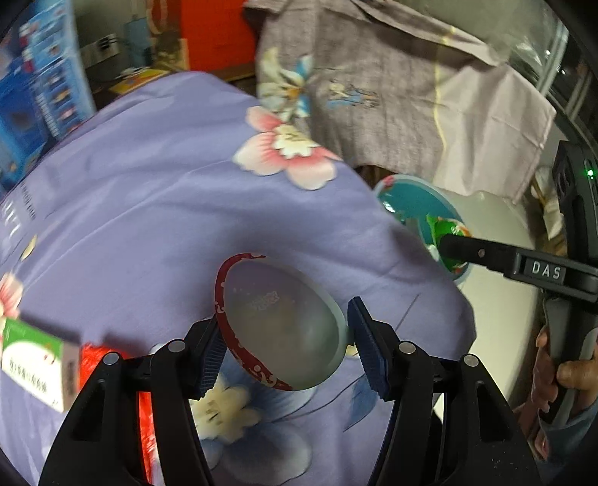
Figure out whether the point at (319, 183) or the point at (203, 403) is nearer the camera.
The point at (203, 403).
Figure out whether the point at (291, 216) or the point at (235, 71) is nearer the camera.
The point at (291, 216).
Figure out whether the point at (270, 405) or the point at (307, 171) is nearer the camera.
The point at (270, 405).
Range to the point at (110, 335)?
~157 millimetres.
